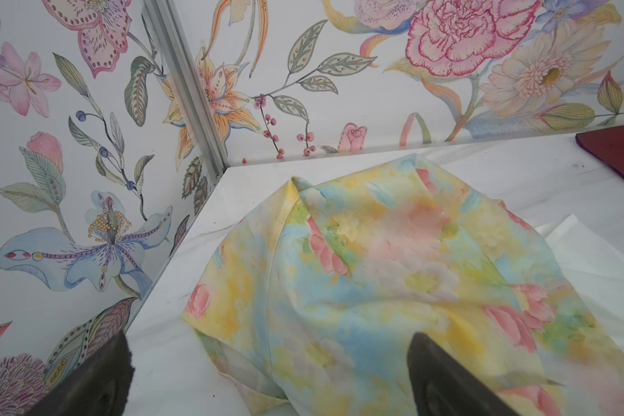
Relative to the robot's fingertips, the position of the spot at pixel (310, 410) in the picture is lower.
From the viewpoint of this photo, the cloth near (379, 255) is 9.0 in away.
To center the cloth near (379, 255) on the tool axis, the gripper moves 3.6 in to the right and 2.3 in down.
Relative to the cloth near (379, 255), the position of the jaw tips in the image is lower.
